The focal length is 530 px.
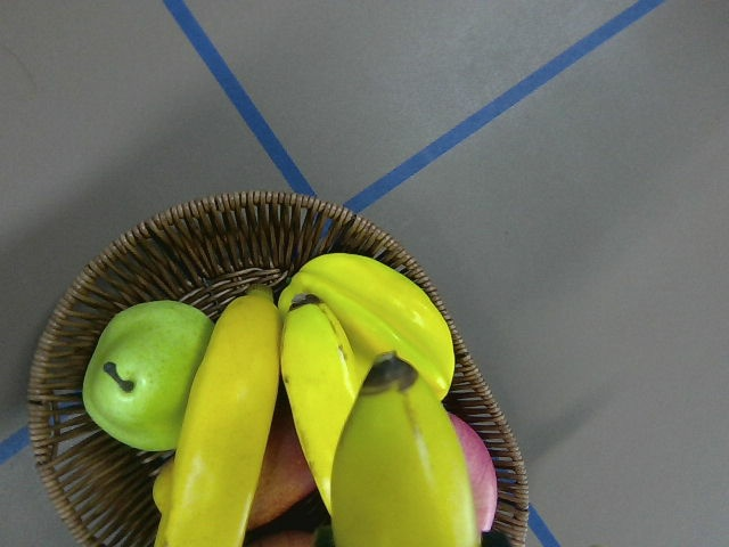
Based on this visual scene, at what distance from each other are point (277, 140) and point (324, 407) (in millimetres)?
169

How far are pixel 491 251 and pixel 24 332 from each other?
28.8 centimetres

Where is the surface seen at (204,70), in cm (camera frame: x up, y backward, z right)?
(11.9, -31.0, -9.5)

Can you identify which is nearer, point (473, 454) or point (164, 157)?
point (473, 454)

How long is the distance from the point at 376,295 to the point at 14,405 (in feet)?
0.728

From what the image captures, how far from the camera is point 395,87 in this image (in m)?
0.330

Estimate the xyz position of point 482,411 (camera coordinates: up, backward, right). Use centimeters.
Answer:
(-8.3, -31.1, 7.0)

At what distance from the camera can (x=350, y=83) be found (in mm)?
325

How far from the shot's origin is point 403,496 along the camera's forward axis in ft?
0.376

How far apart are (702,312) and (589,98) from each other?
0.578 ft

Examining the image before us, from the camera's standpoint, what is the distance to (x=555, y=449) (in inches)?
14.42

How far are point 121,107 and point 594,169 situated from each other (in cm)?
30.3

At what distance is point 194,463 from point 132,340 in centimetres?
6.7

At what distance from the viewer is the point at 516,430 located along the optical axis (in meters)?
0.360

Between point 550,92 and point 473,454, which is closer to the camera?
point 473,454

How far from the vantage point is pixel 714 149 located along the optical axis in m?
0.374

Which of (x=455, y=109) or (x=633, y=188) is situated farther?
(x=633, y=188)

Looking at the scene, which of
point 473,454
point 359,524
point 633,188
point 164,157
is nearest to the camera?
point 359,524

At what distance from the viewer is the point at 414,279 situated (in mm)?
299

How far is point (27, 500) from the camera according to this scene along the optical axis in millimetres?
307

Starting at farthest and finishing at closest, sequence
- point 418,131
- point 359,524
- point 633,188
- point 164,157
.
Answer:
1. point 633,188
2. point 418,131
3. point 164,157
4. point 359,524

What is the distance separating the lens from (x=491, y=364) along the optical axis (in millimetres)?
353

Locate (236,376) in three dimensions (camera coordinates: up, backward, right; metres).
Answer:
(-0.047, -0.233, -0.057)
